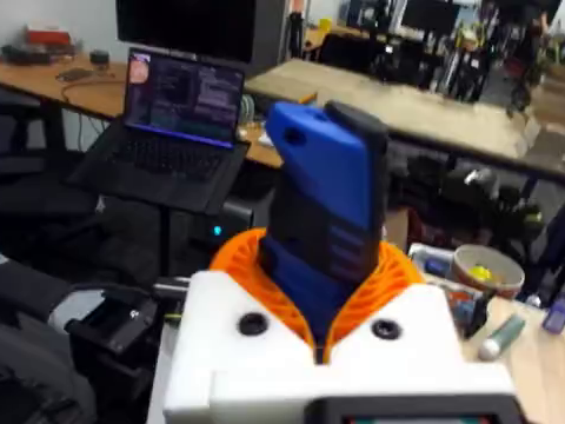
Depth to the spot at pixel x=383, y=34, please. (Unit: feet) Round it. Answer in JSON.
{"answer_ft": 12}

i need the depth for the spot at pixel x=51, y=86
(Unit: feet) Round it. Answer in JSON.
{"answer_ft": 6}

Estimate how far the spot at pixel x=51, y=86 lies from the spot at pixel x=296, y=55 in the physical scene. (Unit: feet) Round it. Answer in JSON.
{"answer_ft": 6}

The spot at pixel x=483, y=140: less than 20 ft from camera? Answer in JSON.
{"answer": true}

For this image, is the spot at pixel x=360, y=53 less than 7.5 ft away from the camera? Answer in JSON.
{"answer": false}

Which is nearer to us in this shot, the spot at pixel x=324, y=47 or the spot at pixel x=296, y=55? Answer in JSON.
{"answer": "spot at pixel x=296, y=55"}

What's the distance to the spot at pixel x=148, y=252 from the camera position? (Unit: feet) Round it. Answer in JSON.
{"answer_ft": 7}

